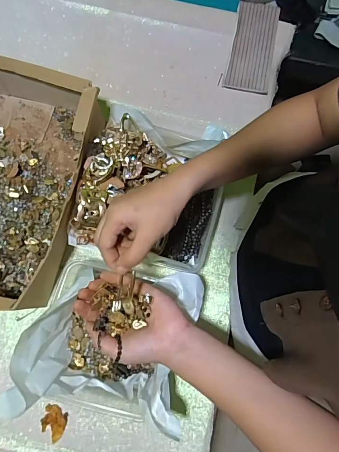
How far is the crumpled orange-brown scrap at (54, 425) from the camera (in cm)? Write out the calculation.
Edges: (65, 412), (53, 443)
Real span ≈ 4.6 cm
Span in the image = √((65 − 53)² + (443 − 412)²) = 33 px
Focal length ≈ 340 px
Depth = focal length × real span / span in the image = 340 × 4.6 / 33 = 47.4 cm
